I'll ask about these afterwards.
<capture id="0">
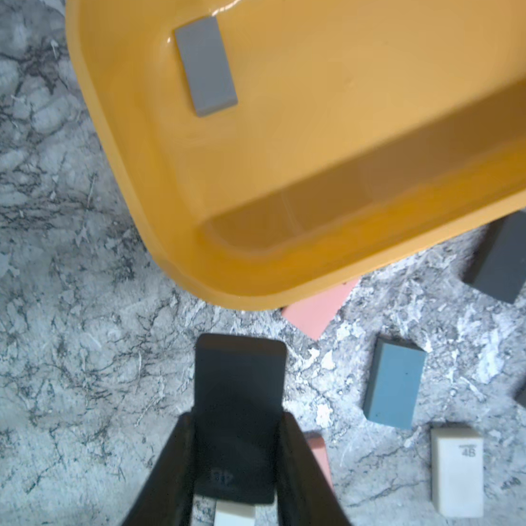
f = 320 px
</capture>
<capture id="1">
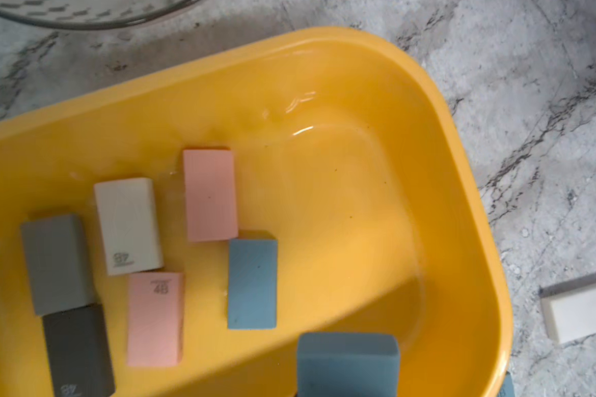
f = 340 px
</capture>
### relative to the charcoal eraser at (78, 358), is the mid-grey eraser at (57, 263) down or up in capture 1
Up.

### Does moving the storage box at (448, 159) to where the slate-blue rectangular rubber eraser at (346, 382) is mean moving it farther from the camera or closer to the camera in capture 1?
Closer.

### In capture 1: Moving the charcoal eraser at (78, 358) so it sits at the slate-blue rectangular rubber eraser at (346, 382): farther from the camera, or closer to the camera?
Closer.

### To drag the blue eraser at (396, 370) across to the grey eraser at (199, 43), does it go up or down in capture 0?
Up.

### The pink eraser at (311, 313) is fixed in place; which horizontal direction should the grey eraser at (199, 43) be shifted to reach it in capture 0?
Right.

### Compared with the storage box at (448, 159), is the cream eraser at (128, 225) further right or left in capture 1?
Left.

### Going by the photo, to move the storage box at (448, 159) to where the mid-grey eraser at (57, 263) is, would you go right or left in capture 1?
Left.

